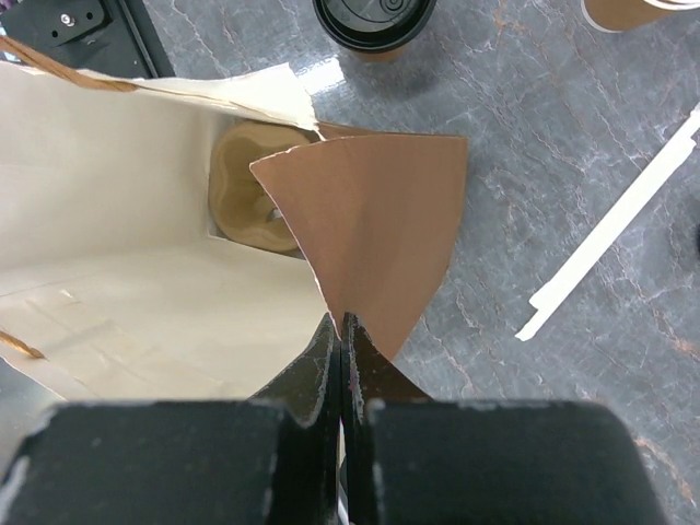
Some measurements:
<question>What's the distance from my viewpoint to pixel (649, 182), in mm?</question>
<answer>From the viewpoint of this photo, pixel (649, 182) is 393 millimeters away.</answer>
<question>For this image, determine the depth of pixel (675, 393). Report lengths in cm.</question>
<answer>Relative to the camera, pixel (675, 393) sits at a depth of 43.3 centimeters.</answer>
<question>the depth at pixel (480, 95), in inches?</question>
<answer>The z-distance from the camera to pixel (480, 95) is 15.5 inches.</answer>
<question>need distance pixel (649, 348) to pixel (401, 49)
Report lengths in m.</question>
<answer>The straight-line distance between pixel (649, 348) and pixel (401, 49) is 0.381 meters.</answer>
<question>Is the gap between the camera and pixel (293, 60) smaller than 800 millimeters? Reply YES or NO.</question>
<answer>YES</answer>
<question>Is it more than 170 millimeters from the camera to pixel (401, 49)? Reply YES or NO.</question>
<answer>YES</answer>
